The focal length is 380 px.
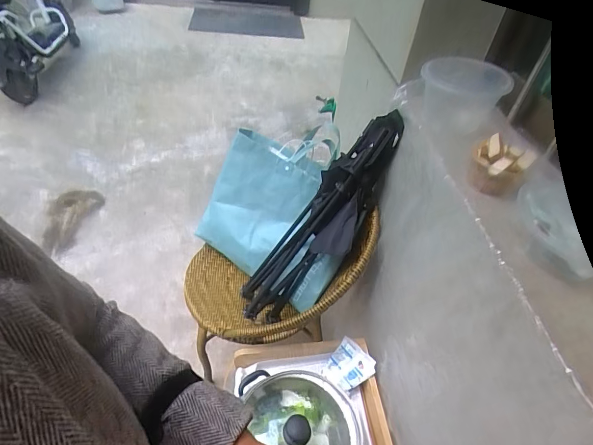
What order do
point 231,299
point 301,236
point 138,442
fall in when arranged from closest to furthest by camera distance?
point 138,442 < point 301,236 < point 231,299

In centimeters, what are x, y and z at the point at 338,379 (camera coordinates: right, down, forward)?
(11.0, 40.8, 98.8)

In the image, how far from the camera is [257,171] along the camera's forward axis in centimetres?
118.0

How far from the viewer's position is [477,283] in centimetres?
58.6

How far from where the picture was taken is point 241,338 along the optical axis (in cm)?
105.6

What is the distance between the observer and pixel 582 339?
0.457 metres

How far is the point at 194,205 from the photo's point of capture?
6.976 feet

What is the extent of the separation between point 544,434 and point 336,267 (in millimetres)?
651

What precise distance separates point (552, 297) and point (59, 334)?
0.544 m

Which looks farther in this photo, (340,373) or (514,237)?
(340,373)

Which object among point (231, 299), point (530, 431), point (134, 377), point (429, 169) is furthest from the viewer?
point (231, 299)

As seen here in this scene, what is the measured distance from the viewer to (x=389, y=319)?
89.5 cm

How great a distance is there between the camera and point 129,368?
347 mm

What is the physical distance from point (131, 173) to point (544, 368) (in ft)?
7.469

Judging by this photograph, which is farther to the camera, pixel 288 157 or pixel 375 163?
pixel 288 157

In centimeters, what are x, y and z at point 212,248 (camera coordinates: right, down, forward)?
(-29.2, 9.0, 132.7)

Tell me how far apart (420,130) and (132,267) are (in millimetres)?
1465

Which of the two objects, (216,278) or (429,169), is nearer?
(429,169)

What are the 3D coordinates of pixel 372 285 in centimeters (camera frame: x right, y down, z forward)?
(20.0, 16.6, 100.3)

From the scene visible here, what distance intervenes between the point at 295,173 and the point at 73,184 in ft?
5.573

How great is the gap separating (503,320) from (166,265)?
5.033ft

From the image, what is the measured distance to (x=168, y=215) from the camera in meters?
2.026

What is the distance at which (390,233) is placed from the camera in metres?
0.898
